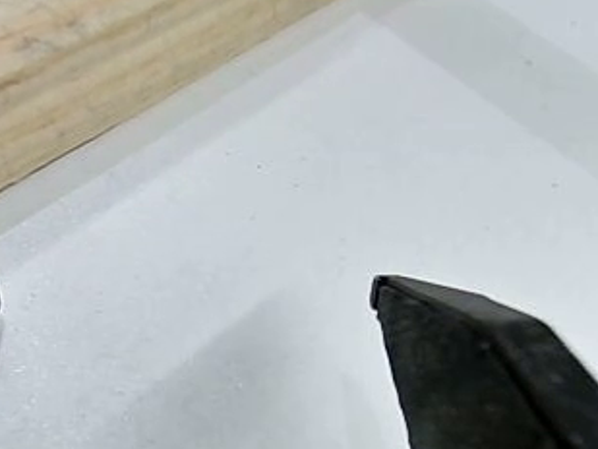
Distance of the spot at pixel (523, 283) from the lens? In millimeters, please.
143
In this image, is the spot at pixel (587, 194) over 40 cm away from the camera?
no
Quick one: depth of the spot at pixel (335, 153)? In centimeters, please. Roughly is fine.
15
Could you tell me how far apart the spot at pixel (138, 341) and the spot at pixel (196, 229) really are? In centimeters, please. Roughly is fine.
3
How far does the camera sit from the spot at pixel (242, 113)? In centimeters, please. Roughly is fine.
14
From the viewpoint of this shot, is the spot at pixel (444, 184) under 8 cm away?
no
